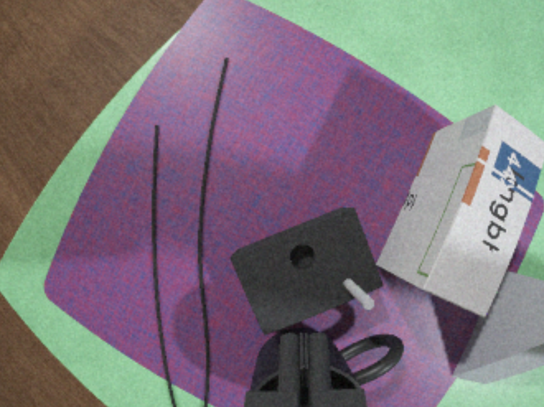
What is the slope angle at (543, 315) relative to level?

Approx. 90°.

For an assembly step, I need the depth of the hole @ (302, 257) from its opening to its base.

Approx. 0.012 meters.

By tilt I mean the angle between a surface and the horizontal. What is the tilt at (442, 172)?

Approx. 90°.

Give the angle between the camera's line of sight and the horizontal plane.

Approx. 89°.

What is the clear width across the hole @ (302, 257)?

Approx. 0.016 meters.

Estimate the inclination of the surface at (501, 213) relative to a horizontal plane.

Approx. 0°.

